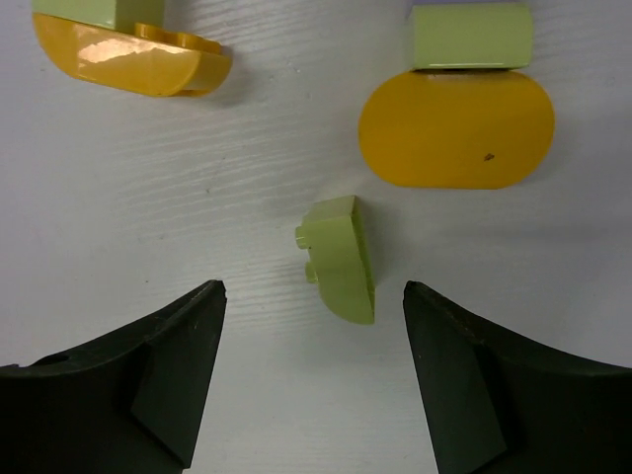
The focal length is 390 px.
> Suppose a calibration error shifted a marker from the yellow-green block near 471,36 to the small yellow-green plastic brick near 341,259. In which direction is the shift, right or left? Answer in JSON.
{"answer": "left"}
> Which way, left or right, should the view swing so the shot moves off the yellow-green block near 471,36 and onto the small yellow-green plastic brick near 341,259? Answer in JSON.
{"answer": "left"}
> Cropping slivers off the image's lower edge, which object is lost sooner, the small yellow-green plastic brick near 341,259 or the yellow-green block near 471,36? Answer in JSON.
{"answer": "the small yellow-green plastic brick"}
